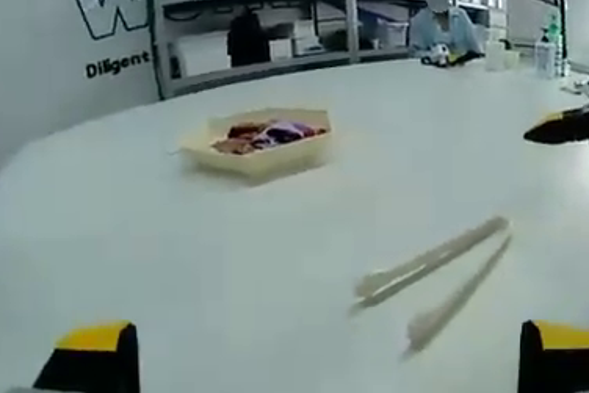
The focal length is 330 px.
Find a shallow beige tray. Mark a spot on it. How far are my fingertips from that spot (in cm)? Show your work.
Where the fingertips would meet: at (319, 309), depth: about 12.4 cm
Shallow beige tray: at (304, 154), depth: about 38.3 cm
Ahead = object depth - fingertip depth = 38.3 - 12.4 = 25.9 cm
Right of the fingertips: about -2.2 cm
Down from the fingertips: about -8.3 cm
Total distance = sqrt(ahead^2 + right^2 + down^2) = sqrt(25.9^2 + (-2.2)^2 + (-8.3)^2) = 27.3 cm
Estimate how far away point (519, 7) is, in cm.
402.0
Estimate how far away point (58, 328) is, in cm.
16.5
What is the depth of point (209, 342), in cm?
17.1
